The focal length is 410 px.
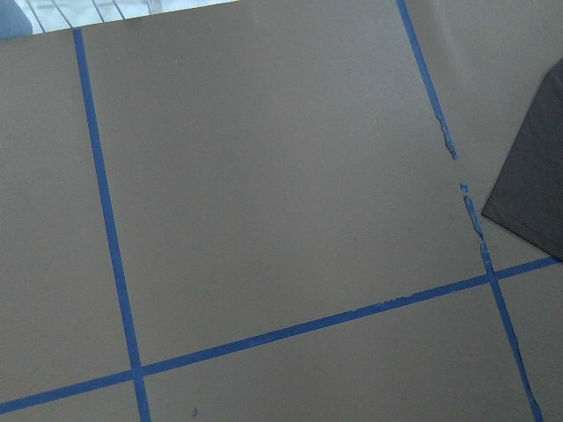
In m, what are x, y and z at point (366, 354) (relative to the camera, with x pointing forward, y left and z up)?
(0.441, -0.091, -0.152)

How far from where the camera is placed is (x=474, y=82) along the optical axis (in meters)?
0.514

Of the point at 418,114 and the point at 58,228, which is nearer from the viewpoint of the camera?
the point at 58,228

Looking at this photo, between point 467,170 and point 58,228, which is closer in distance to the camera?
point 58,228

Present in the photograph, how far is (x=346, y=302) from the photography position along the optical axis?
0.450 m

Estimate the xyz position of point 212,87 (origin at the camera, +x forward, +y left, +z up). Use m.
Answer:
(0.485, 0.082, 0.149)

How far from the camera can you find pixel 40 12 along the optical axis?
537 millimetres

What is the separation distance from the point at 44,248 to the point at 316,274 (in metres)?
0.293

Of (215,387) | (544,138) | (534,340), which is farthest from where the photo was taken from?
(544,138)

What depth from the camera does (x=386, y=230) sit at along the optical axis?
46.9 cm

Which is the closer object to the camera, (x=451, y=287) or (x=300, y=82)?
(x=451, y=287)

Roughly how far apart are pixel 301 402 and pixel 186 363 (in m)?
0.126

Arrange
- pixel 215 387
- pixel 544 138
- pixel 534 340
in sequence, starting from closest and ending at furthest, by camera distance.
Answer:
pixel 215 387 < pixel 534 340 < pixel 544 138

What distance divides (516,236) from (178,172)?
0.400 m

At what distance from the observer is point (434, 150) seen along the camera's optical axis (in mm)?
492

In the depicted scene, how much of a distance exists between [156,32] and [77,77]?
10.6 centimetres

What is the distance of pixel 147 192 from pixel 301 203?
0.566 feet

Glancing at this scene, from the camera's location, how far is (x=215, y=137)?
474 millimetres

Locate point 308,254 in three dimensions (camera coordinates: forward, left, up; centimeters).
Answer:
(45.7, -2.9, -4.6)

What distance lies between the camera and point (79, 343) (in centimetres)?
42.1

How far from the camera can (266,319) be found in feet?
1.443

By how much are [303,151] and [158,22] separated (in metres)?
0.237

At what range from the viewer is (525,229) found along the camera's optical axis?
0.482 m
